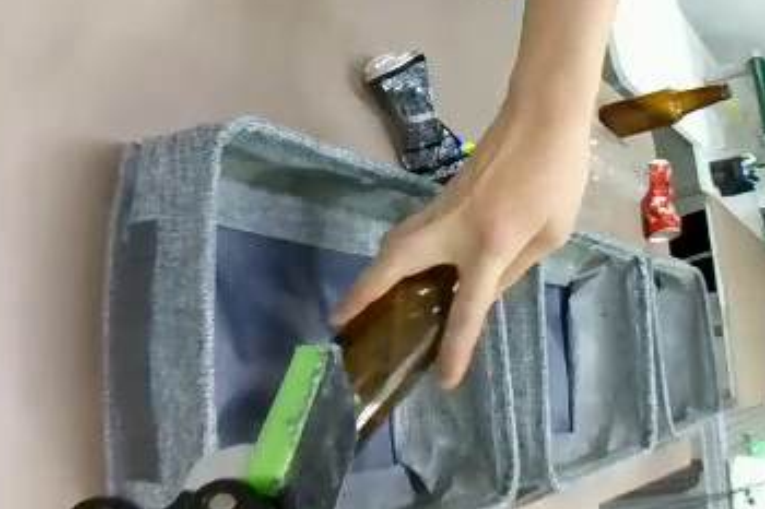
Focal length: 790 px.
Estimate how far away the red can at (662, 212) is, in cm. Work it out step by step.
Real size ≈ 12.6 cm
Edge pixels: (662, 160), (662, 241)
Size in the image = 241 - 160 = 81 px
Depth = focal length × real size / size in the image = 790 × 12.6 / 81 = 122.9 cm
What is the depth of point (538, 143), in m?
0.42
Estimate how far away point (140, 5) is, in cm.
46.1
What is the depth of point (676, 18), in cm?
178.9
